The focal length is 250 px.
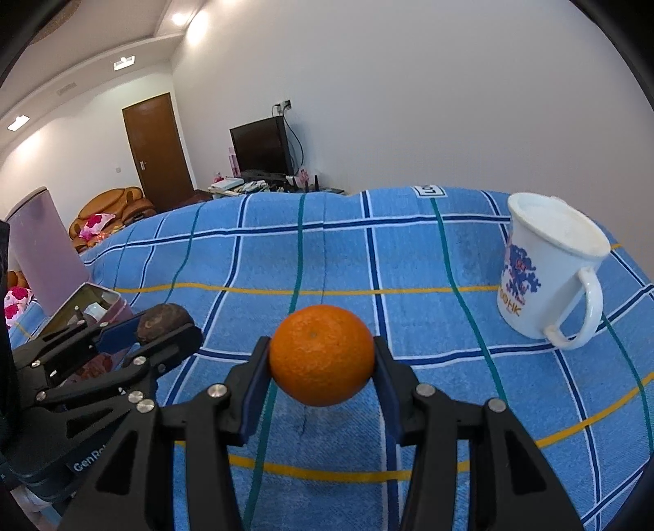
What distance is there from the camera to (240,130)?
1751 millimetres

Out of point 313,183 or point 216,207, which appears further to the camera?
point 313,183

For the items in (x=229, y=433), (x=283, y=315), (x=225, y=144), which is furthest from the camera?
(x=225, y=144)

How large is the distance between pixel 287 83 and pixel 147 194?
335.4 centimetres

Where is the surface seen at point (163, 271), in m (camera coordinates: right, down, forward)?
(-0.210, -0.012, 0.291)

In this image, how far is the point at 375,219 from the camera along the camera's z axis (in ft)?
0.827

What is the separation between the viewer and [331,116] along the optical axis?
49.91 inches

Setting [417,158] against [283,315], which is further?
[417,158]

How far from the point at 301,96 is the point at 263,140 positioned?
1.518 feet

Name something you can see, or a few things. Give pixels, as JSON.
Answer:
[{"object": "white mug", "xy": [547, 265]}]

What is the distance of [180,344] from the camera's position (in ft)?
0.407

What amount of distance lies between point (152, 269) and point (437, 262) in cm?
35.9

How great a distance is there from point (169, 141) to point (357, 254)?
4.585 metres

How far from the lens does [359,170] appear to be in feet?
4.441

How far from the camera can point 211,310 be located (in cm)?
23.1

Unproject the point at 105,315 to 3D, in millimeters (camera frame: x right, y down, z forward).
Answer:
(-209, 35, 176)

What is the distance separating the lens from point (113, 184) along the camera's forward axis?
2.814m

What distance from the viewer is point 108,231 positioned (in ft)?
7.821
